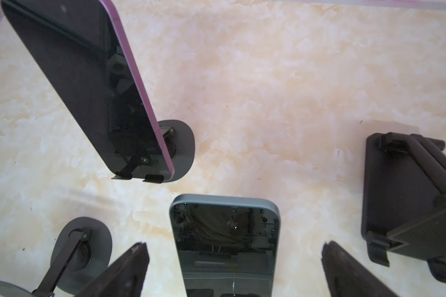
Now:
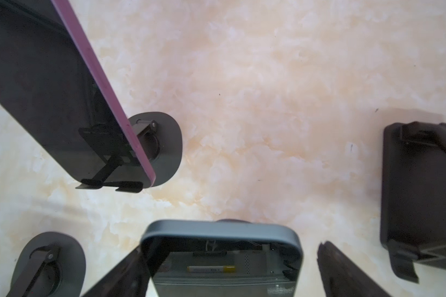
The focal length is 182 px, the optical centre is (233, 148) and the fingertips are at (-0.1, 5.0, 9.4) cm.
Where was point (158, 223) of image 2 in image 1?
[181, 196]
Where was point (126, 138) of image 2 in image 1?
[155, 135]
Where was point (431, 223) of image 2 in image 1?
[404, 218]
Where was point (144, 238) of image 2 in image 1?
[172, 205]
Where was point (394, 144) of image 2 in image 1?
[374, 151]
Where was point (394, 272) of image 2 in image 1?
[370, 258]
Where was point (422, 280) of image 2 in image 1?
[392, 265]
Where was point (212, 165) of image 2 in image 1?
[219, 165]
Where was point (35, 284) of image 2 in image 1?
[73, 257]
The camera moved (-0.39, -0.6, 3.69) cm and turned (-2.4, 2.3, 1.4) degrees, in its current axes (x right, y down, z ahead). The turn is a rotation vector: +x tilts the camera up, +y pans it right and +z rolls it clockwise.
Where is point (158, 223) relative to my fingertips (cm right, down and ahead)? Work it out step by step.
In image 1: (181, 196)
Lens distortion: small
Corrected for the turn = (181, 196) rotated by (2.4, -2.3, -1.4) degrees = (175, 190)
Shift in y = 190 − 223 = -33 px
Pixels from centre = 190 − 148 = 42 px
Depth = (focal length × move down − pixels from centre × move ahead) ÷ shift = (182 × (-0.6) − 42 × 3.69) ÷ (-33) = (-109.2 − 154.98) ÷ (-33) = -264.18 ÷ (-33) = 8.0 cm
Right of the camera ≈ -3.3 cm
Down from the camera ≈ 3.1 cm
From the fingertips = (right, down, depth) − fingertips = (-3.3, 3.1, 8.0) − (-0.1, 5.0, 9.4) = (-3.2, -1.9, -1.4) cm
Would closing now pinch that exact spot? no
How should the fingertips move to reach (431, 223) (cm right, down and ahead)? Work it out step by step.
In image 1: (404, 218)
Lens distortion: small
Corrected for the turn = (404, 218) rotated by (2.4, -2.3, -1.4) degrees = (390, 203)
Shift in x = 390 − 431 = -41 px
Pixels from centre = 390 − 233 = 157 px
Depth = (focal length × move right − pixels from centre × move ahead) ÷ shift = (182 × (-0.39) − 157 × 3.69) ÷ (-41) = (-70.98 − 579.33) ÷ (-41) = -650.31 ÷ (-41) = 15.9 cm
Right of the camera ≈ 17.3 cm
Down from the camera ≈ 6.1 cm
From the fingertips = (right, down, depth) − fingertips = (17.3, 6.1, 15.9) − (-0.1, 5.0, 9.4) = (17.4, 1.1, 6.5) cm
Would closing now pinch that exact spot? no
